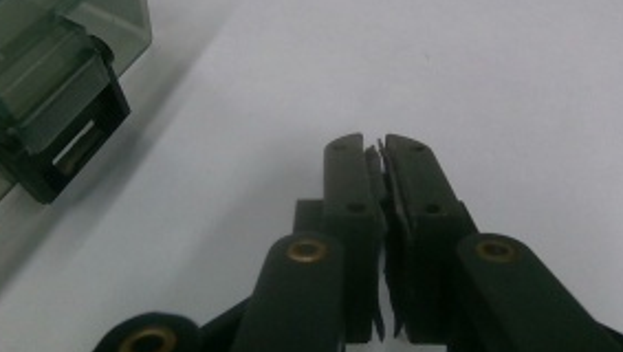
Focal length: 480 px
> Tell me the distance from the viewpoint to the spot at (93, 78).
Maybe 9 cm.
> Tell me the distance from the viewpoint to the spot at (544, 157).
Maybe 13 cm.
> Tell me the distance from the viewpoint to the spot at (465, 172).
Maybe 12 cm.
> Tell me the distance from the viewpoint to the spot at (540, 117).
Maybe 14 cm.
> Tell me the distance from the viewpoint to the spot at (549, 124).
Maybe 14 cm.
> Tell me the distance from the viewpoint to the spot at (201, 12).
Maybe 13 cm.
